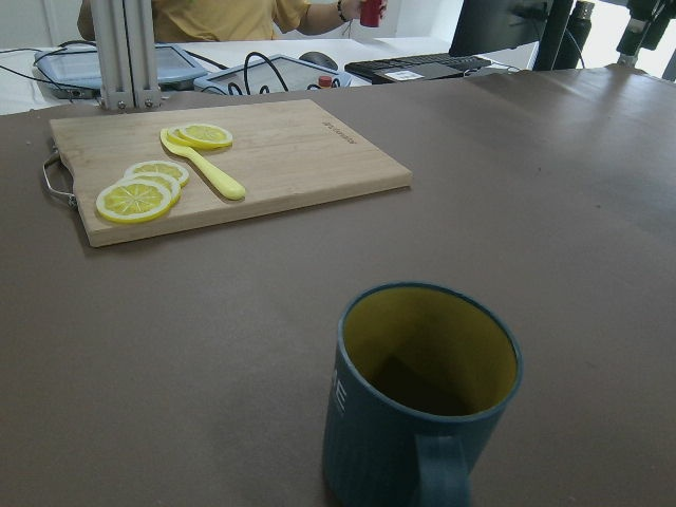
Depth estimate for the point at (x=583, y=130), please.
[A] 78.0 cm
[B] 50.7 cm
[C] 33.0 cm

A

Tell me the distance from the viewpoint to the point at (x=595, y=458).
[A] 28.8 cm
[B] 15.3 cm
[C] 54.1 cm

A

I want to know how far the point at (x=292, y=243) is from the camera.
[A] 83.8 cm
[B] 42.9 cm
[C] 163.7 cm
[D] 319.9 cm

B

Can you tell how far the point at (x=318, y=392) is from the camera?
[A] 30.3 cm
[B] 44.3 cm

A

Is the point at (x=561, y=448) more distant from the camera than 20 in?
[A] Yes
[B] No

B

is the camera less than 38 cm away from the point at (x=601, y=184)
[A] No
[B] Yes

A

